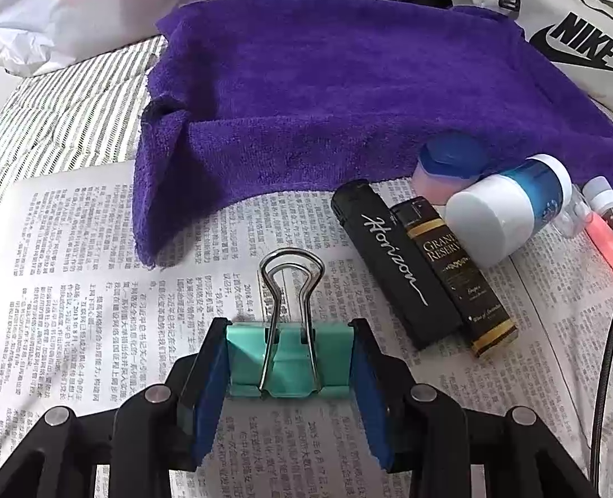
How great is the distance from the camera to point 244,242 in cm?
14.9

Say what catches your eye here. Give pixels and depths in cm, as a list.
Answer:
- purple towel [352, 91]: 21.2 cm
- teal binder clip [281, 362]: 10.5 cm
- white-and-blue bottle [504, 204]: 12.6 cm
- newspaper [81, 277]: 13.0 cm
- black lighter [394, 263]: 13.4 cm
- black-and-gold box [456, 274]: 13.4 cm

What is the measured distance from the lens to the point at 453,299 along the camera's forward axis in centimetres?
13.0

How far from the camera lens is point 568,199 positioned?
0.14 metres

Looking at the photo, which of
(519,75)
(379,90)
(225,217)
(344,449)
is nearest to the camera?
(344,449)

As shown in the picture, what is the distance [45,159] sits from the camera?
17.6 cm

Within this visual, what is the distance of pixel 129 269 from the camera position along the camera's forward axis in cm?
13.5

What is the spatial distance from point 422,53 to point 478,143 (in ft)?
0.56

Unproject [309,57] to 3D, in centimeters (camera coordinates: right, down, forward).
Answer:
(0.4, -14.8, 23.9)

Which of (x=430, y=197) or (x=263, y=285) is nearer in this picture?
(x=263, y=285)

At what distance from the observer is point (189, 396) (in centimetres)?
7.2

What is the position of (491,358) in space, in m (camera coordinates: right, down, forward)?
(0.077, 0.046, 0.123)

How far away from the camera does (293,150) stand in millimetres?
146

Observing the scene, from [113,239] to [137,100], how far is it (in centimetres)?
12.7

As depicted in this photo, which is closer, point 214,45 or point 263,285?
point 263,285

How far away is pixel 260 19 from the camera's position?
252 mm

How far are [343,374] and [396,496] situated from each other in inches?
1.93

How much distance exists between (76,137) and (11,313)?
0.13 m
